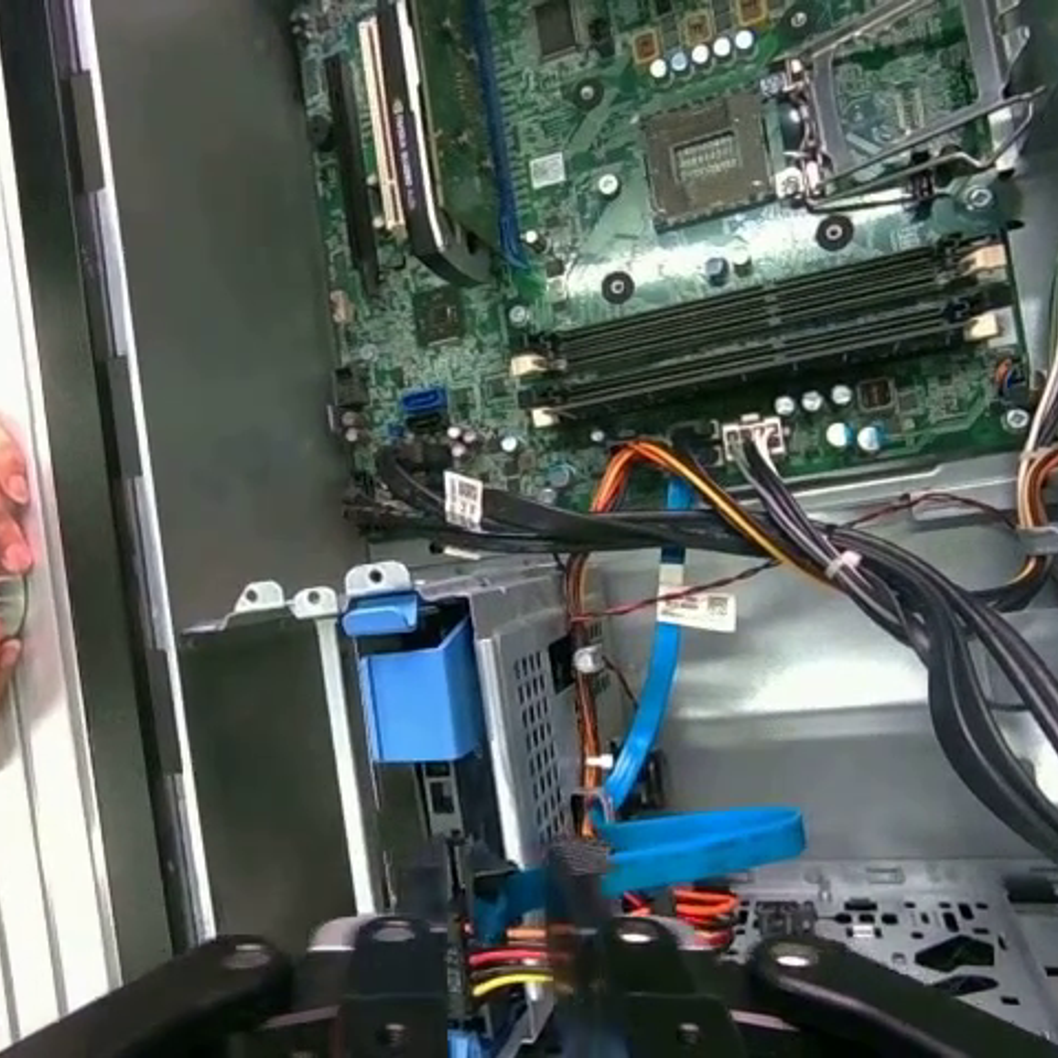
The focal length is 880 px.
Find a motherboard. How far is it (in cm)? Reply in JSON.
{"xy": [679, 221], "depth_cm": 31.5}
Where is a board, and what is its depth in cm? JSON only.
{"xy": [419, 331], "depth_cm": 35.6}
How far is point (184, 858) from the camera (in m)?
0.22
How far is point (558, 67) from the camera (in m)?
0.33
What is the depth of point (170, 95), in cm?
26.7
